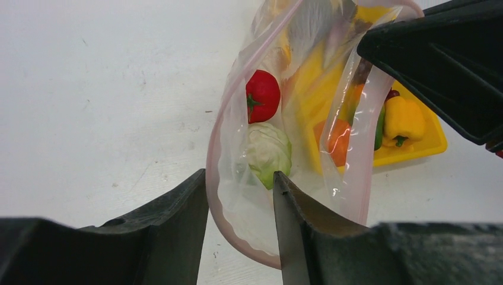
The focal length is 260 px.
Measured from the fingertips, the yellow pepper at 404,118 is 39.5 cm away.
